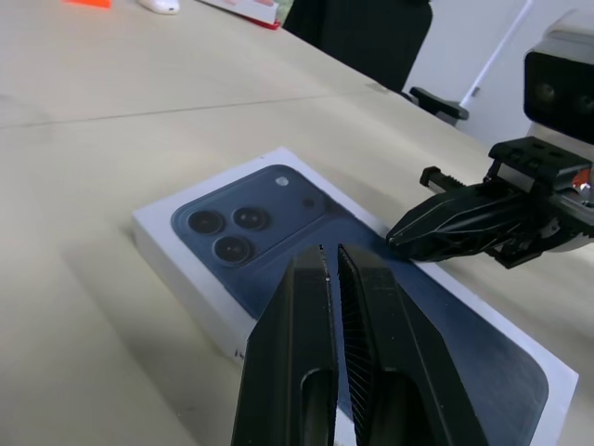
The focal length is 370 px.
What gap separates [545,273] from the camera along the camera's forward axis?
30.9 cm

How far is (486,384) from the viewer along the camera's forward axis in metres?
0.14

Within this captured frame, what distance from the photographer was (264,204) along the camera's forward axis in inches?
7.10

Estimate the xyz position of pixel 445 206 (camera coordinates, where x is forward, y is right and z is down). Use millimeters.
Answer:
(176, 71, -9)

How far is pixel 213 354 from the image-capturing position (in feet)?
0.47

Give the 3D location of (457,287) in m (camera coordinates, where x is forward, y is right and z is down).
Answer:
(0.166, 0.072, 0.028)

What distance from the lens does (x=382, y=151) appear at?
39.0cm

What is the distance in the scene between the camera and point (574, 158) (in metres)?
0.17

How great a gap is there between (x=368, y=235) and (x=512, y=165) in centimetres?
8.1

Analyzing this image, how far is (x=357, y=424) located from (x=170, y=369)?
86mm

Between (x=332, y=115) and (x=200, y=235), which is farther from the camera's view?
(x=332, y=115)

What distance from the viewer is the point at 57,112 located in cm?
22.5

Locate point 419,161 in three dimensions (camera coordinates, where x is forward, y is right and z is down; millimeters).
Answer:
(412, 137, -73)

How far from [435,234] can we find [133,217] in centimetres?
13.5

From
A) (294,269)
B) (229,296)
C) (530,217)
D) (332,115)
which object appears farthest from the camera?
(332,115)

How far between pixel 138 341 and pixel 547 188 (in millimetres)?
190

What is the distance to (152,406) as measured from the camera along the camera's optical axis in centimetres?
12.2

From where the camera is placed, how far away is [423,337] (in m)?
0.07

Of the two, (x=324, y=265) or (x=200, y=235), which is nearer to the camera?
(x=324, y=265)

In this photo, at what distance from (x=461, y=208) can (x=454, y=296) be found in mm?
43

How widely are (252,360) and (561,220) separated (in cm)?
17.3

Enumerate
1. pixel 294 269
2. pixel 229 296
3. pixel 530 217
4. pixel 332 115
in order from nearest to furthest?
pixel 294 269 → pixel 229 296 → pixel 530 217 → pixel 332 115

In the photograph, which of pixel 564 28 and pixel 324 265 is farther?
pixel 564 28
